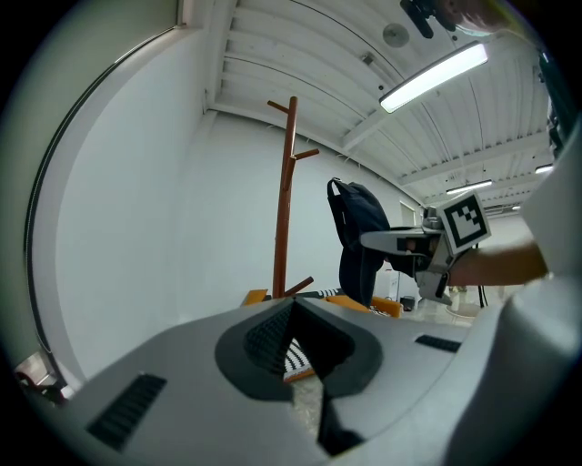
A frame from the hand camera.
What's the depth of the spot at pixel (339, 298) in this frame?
It's about 155.4 cm away.
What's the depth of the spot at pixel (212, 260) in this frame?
It's about 115.0 cm away.
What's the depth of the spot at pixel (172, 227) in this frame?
It's about 99.9 cm away.
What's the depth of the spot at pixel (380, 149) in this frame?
It's about 181.9 cm away.
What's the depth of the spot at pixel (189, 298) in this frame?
It's about 101.8 cm away.
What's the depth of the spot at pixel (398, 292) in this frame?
It's about 212.1 cm away.
